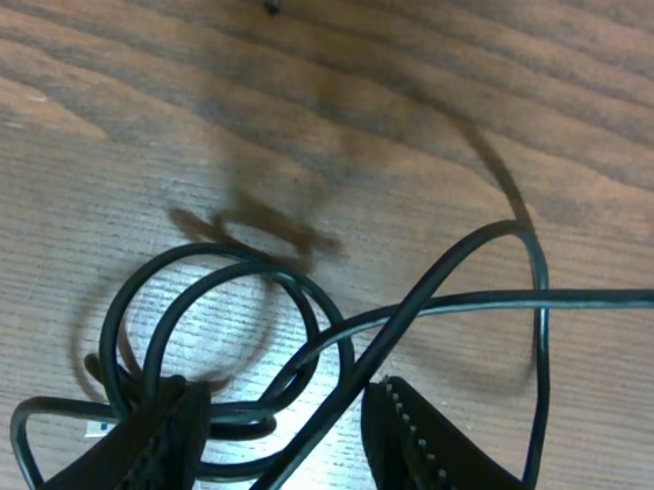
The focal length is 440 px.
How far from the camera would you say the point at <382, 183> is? 16.5 cm
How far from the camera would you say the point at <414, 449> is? 7.4 cm
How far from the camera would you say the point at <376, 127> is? 16.0 cm
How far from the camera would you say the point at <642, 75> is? 16.7 cm
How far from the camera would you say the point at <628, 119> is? 17.0 cm
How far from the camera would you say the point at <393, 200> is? 16.7 cm
